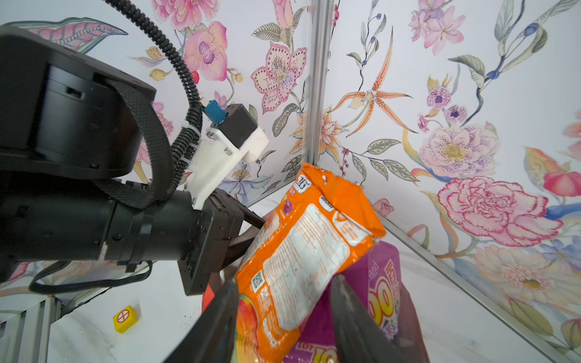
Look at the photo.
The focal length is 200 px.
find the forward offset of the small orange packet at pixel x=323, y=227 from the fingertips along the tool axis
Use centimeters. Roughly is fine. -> About 5 centimeters
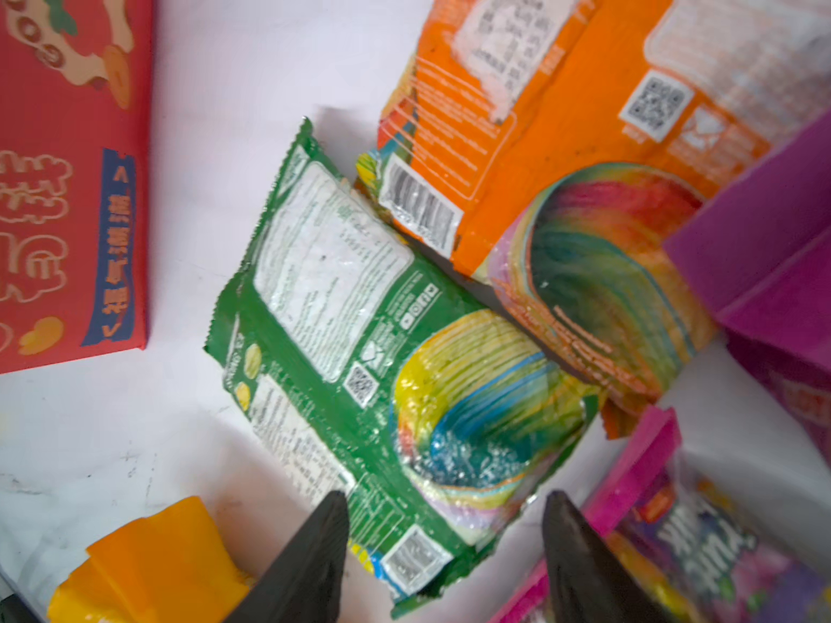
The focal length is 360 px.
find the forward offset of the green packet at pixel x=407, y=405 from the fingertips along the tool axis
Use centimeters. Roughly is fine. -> About 3 centimeters
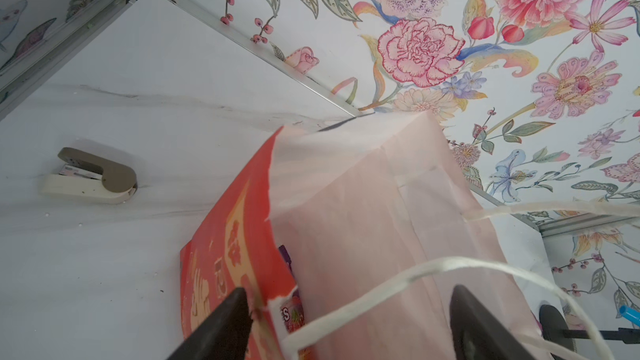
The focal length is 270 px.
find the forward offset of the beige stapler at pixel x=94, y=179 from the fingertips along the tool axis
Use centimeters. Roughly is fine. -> About 15 centimeters
